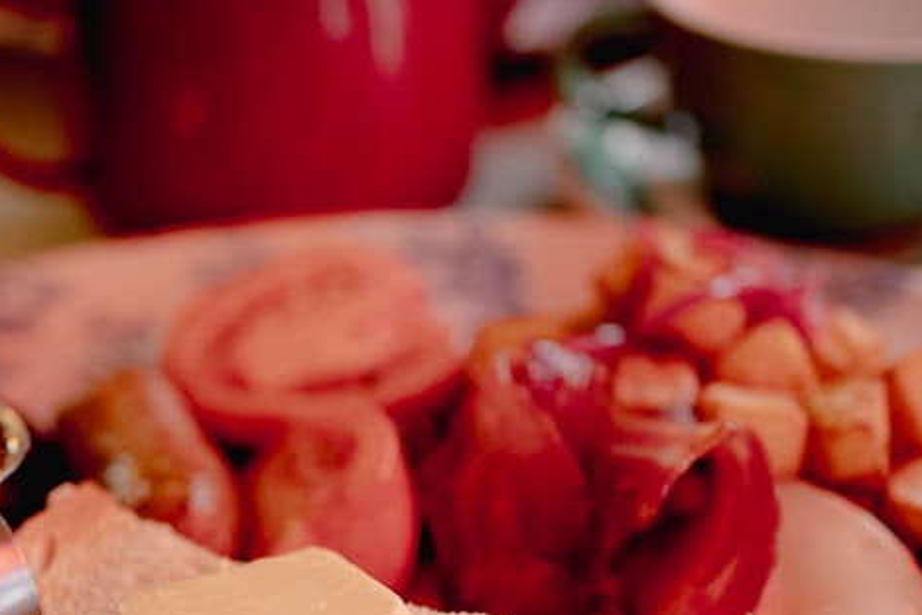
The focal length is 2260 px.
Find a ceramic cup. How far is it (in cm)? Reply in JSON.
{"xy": [844, 56], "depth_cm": 50.7}
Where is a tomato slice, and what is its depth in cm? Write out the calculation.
Position in the image: (312, 341)
Endpoints: (162, 365), (446, 326)
Apparent size = √((446 − 162)² + (365 − 326)²) = 287 px
True size ≈ 6.0 cm
Depth = focal length × true size ÷ apparent size = 2260 × 6.0 ÷ 287 = 47.2 cm
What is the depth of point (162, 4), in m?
0.501
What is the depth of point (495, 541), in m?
0.426
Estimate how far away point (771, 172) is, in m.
0.538
